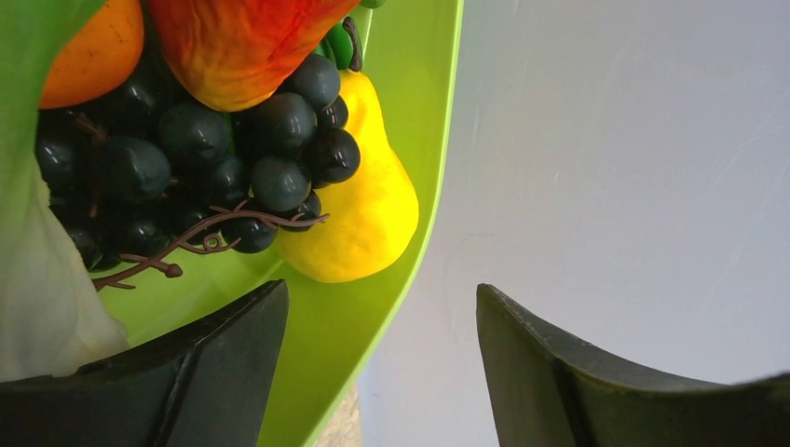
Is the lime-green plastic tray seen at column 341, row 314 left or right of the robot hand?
left
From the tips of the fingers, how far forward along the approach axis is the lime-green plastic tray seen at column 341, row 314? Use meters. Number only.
0.005
